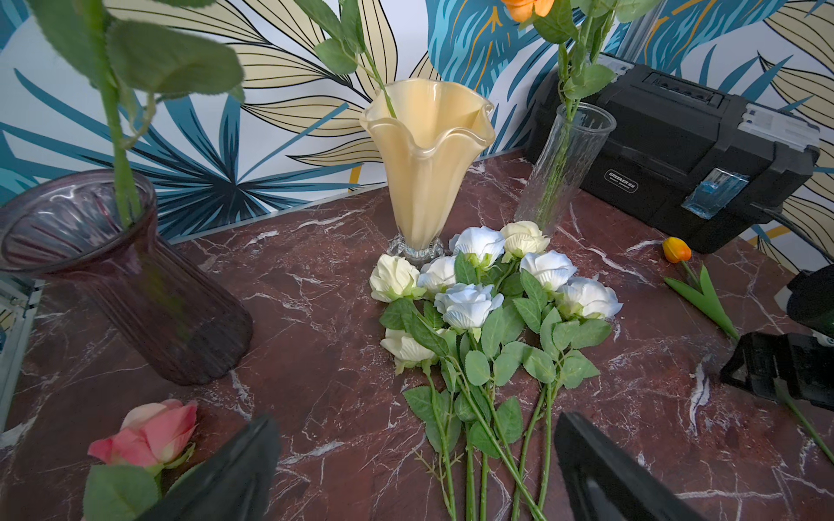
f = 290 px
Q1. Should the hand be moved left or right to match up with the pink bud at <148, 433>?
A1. Left

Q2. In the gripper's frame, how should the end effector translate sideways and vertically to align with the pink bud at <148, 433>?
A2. 24.7 cm left, 16.7 cm down

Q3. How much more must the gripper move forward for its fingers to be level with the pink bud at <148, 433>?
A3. Around 11.0 cm

